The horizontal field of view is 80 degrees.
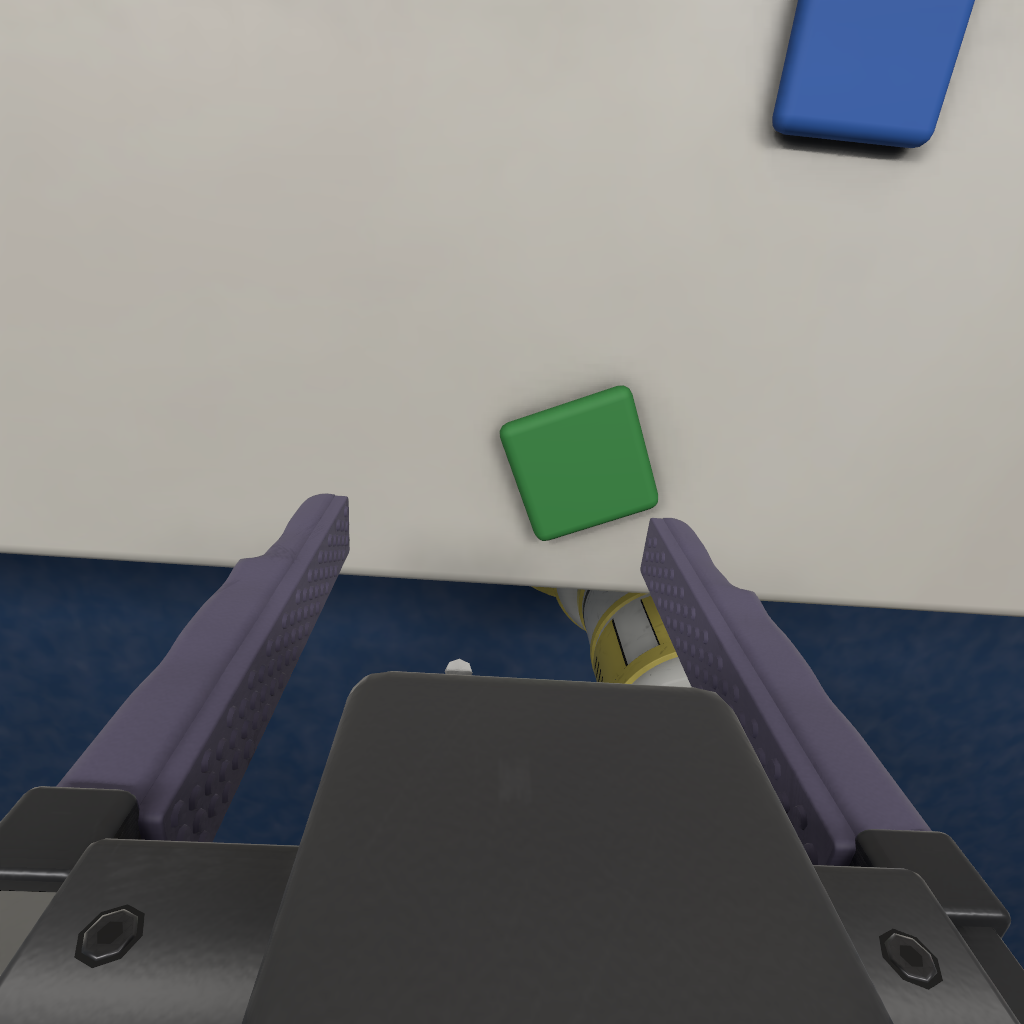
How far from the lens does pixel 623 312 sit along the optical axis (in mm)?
234

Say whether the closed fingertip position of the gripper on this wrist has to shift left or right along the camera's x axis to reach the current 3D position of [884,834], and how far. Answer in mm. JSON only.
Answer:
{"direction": "right", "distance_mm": 49}

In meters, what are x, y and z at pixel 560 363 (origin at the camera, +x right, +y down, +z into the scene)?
(0.019, -0.058, 0.241)

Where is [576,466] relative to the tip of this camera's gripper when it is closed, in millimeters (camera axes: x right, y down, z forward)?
(30, -24, 79)

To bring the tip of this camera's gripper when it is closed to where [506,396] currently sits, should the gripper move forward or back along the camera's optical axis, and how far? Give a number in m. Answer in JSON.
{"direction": "forward", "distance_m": 0.077}

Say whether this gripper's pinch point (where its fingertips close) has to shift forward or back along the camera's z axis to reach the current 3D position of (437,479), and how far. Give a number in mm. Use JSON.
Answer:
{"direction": "forward", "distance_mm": 90}

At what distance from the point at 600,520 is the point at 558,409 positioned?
5.1 cm

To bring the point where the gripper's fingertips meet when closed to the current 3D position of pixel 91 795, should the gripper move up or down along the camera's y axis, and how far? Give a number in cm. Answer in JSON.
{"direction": "down", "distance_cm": 2.6}

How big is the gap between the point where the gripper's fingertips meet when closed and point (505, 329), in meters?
0.101

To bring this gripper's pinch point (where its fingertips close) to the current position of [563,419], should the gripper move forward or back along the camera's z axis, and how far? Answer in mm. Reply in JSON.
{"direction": "forward", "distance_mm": 71}

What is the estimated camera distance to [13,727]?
1.248 m

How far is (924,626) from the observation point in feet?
3.961

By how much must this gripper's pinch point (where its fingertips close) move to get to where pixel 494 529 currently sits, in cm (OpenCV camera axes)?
(-0.4, 0.2, 10.0)

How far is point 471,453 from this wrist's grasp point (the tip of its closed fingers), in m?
0.092

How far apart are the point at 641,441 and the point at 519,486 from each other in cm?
5.2

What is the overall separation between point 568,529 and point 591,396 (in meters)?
0.056

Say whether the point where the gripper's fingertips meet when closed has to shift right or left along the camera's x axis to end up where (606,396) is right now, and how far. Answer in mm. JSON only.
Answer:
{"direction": "right", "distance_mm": 40}

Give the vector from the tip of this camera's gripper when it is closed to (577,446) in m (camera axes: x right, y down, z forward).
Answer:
(0.030, -0.032, 0.076)

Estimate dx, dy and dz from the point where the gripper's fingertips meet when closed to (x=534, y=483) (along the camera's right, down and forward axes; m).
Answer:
(0.013, -0.018, 0.082)

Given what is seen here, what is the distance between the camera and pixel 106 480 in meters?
0.255
